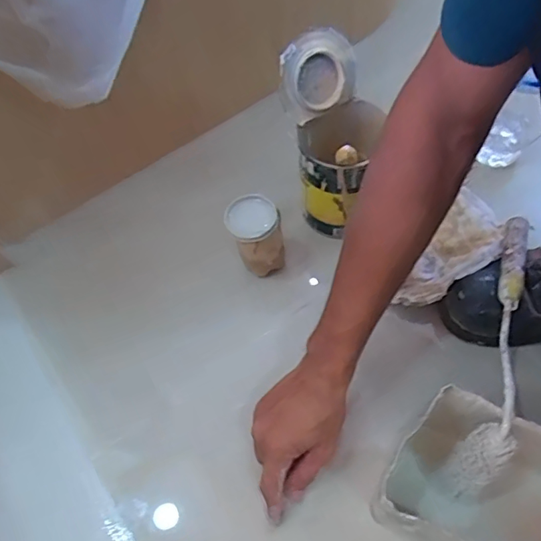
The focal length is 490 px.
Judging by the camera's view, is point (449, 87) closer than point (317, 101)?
Yes

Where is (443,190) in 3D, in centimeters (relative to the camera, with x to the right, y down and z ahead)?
(14.4, -6.4, 40.5)

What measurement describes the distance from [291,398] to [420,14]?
2.352 ft

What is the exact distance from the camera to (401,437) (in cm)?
50.4

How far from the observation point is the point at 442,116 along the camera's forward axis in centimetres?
36.5

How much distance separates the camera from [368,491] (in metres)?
0.476

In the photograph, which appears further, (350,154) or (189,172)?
(189,172)

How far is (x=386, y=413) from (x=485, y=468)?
0.497ft

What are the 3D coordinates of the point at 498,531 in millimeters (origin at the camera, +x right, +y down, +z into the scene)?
(217, 248, 430)

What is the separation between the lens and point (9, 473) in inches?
21.19

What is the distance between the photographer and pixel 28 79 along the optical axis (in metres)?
0.528

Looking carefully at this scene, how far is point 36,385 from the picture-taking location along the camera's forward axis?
60.1 cm

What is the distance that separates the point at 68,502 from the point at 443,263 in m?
0.493

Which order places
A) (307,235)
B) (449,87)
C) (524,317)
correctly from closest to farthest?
(449,87), (524,317), (307,235)

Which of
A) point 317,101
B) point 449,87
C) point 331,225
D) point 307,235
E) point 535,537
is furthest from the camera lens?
point 307,235

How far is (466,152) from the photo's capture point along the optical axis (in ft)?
1.280

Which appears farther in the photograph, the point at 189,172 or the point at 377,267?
the point at 189,172

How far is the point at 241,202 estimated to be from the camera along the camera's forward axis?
1.835 ft

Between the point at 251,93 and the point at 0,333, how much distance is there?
1.567 feet

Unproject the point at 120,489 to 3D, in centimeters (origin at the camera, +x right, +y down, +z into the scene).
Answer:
(-15.5, 22.9, 50.0)

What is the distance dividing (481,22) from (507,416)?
0.275 metres

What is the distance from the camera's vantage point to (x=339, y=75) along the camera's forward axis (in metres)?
0.553

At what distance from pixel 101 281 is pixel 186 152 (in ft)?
0.731
